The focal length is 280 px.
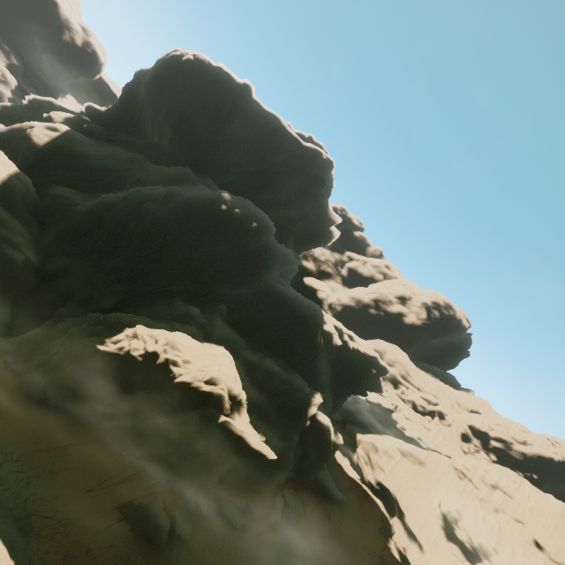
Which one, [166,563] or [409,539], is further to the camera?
[409,539]

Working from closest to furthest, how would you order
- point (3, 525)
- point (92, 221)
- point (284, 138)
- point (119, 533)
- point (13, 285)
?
point (3, 525) → point (119, 533) → point (13, 285) → point (92, 221) → point (284, 138)

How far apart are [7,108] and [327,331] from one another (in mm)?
65392

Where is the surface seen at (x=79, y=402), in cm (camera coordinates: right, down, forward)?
(-1433, 842, 1989)

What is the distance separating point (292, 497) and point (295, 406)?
429 inches

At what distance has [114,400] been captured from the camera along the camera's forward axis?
20094 mm

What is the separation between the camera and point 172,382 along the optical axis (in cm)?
1903

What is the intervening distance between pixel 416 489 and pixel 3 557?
46.1 m

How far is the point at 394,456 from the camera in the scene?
46.9 meters

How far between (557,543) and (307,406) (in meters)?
31.8

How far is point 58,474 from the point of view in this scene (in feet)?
59.4

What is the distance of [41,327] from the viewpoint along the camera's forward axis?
24.5 meters

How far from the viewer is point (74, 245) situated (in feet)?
104

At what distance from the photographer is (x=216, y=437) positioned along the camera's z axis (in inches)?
780

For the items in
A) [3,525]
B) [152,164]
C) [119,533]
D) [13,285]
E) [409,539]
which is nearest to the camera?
[3,525]

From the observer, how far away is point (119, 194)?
34.2 metres

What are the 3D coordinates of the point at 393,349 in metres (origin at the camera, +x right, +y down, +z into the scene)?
(29.17, 17.55, 74.38)

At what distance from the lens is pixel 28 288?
26.9 m

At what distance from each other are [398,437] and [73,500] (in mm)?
55469

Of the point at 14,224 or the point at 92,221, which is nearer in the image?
the point at 14,224

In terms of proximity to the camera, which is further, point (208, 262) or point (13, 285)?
point (208, 262)

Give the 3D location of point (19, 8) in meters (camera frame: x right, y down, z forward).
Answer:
(-72.63, -75.81, 78.12)

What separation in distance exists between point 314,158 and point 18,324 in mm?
49861
